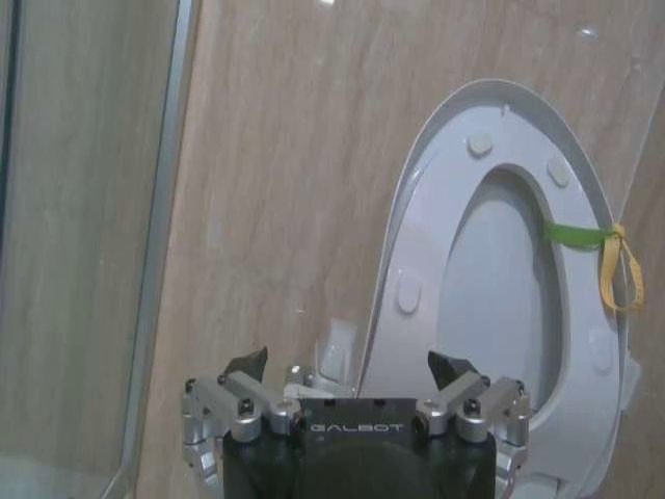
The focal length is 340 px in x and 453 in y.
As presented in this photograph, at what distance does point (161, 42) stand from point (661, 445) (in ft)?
3.611

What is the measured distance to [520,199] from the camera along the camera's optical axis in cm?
52.8

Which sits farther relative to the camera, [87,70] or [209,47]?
[209,47]

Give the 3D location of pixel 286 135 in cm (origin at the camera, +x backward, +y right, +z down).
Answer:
(-70.2, -9.3, -18.3)

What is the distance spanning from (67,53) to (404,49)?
58.5cm

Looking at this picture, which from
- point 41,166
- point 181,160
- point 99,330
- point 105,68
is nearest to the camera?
point 41,166

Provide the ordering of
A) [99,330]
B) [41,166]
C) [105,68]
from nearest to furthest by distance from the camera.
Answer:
[41,166], [105,68], [99,330]

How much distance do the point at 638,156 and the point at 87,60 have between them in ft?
3.516

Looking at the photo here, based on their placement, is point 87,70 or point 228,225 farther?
point 228,225

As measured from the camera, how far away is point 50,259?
421mm

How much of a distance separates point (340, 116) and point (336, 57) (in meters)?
0.091

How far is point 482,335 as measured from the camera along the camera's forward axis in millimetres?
524

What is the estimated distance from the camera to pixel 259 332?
2.338 feet

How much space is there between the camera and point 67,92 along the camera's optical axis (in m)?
0.393

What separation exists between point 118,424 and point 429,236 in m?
0.660

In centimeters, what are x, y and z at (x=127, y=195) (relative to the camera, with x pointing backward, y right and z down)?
(-57.7, -34.7, -7.4)

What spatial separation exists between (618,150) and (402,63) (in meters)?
0.529

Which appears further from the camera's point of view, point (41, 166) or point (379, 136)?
point (379, 136)

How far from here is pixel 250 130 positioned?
0.693 meters

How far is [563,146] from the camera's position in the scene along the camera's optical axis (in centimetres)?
53.3

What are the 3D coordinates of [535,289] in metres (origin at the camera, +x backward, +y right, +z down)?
(-0.531, 0.326, 0.043)

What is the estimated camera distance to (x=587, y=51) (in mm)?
749

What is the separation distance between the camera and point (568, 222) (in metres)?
0.492
